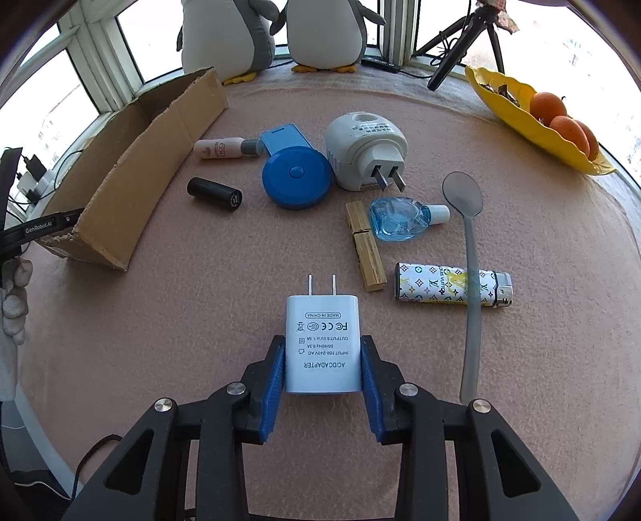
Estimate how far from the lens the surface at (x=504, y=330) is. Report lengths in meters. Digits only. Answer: 0.126
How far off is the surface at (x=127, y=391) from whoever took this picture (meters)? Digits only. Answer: 0.123
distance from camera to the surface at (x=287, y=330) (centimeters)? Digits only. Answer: 10.8
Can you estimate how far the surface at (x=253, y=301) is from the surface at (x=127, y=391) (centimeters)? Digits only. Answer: 12.0
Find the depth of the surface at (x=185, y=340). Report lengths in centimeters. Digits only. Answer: 13.7
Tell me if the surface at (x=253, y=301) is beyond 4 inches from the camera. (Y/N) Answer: Y
